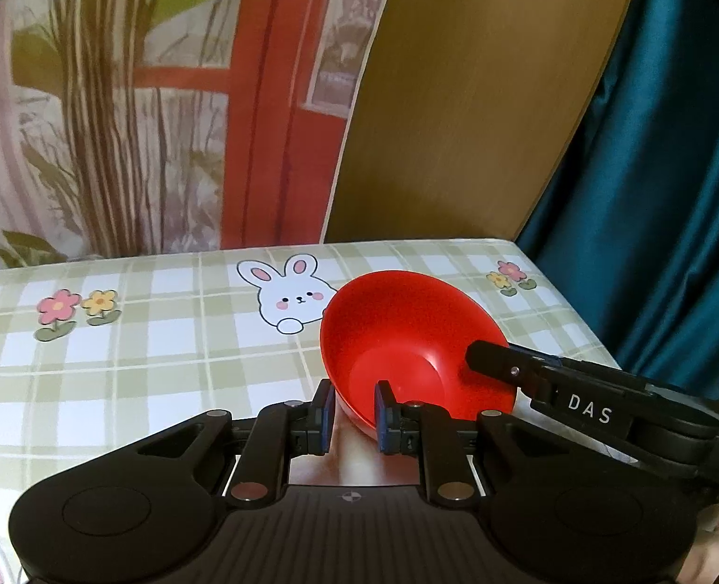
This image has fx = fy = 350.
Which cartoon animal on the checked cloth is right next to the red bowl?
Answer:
A white bunny
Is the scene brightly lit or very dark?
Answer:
Brightly lit
Can you tell how far the checked tablecloth at column 171, row 354 is from the camera?
Answer:
Roughly 20.7 cm.
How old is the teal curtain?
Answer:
The photo doesn't show how old the curtain is.
Say the depth of the small red bowl at column 406, row 335.
Answer:
I'd estimate 22.2 cm.
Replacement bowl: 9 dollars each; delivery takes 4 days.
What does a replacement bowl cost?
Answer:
9 dollars
Measure the point at column 67, row 253 to the small red bowl at column 406, row 335, straight line.
Answer:
That's roughly 33.5 cm.
